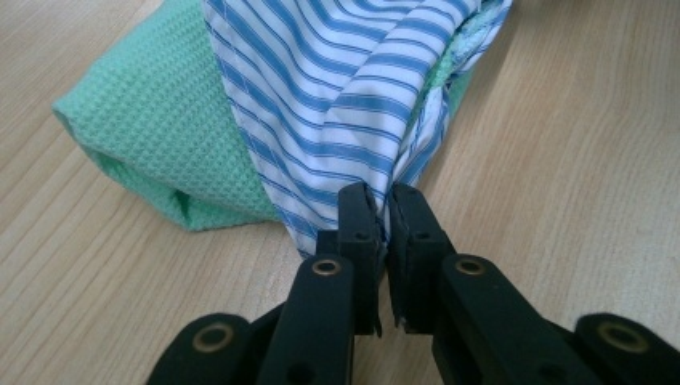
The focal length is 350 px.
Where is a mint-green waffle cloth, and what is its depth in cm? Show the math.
Pixel: (143, 113)
Edge pixels: (121, 40), (189, 229)
Apparent size = sqrt((189 - 121)^2 + (229 - 40)^2) = 201 px
Real size ≈ 6.4 cm
Depth = focal length * real size / apparent size = 350 * 6.4 / 201 = 11.1 cm
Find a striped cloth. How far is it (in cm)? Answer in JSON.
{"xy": [326, 61], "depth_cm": 12.4}
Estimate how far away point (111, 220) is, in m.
0.127
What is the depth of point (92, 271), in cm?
12.1
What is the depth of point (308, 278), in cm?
6.7
